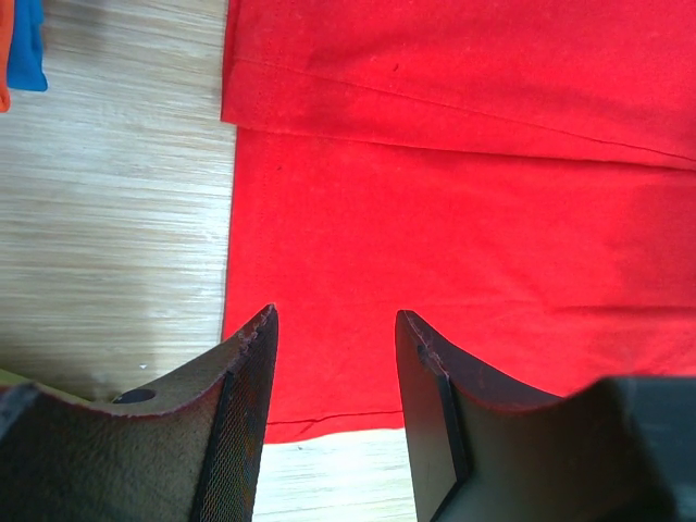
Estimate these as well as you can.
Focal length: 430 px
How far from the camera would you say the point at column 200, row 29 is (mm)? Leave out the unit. 184
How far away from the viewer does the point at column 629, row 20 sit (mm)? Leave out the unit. 221
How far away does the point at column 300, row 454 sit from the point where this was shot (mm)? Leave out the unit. 339
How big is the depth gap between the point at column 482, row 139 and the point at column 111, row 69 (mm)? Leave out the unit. 54
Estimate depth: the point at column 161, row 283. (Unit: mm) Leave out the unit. 239
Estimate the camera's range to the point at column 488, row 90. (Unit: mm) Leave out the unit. 224
